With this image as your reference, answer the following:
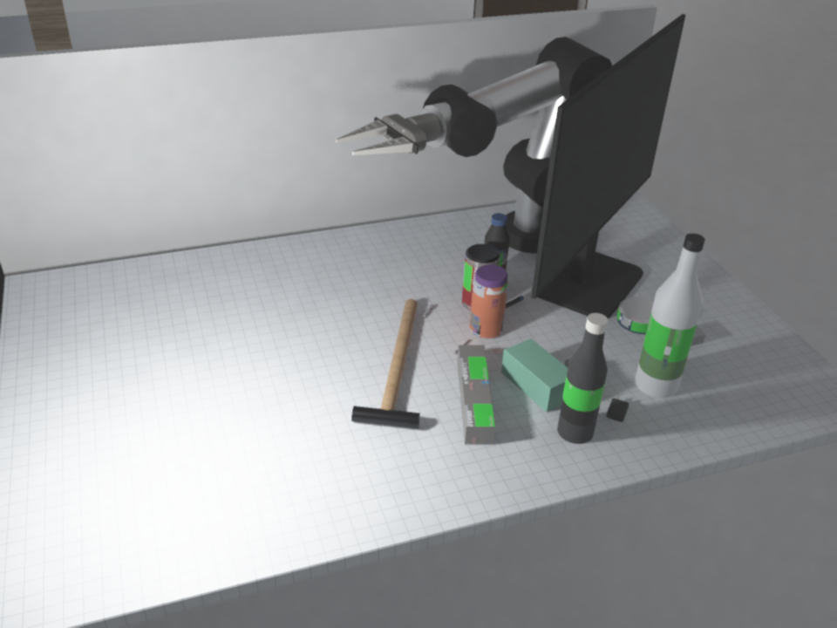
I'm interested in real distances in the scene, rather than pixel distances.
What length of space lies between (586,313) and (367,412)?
518 millimetres

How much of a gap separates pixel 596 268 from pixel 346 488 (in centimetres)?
78.1

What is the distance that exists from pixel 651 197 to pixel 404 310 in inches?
85.59

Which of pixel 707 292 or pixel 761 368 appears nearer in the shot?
pixel 761 368

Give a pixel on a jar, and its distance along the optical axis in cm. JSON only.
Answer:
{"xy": [488, 301], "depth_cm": 152.5}

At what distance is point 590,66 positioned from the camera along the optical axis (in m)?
1.62

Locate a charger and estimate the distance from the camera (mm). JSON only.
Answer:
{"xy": [617, 409], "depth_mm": 1410}

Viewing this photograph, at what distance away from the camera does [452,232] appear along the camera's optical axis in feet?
6.20

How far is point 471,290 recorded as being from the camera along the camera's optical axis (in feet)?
5.32

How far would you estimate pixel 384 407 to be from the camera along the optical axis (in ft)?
4.55

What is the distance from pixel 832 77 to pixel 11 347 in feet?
15.06

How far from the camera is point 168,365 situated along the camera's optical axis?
4.899 feet

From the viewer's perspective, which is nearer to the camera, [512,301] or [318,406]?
[318,406]

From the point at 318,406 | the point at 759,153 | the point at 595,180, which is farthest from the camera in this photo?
the point at 759,153

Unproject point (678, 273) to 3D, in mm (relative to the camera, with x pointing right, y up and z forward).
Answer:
(416, 65, 1347)

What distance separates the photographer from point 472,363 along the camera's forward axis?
1.46 meters

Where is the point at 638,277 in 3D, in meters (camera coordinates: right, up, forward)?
(0.456, 0.075, 1.748)

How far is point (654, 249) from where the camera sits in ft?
6.10

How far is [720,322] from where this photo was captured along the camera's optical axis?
1649 millimetres
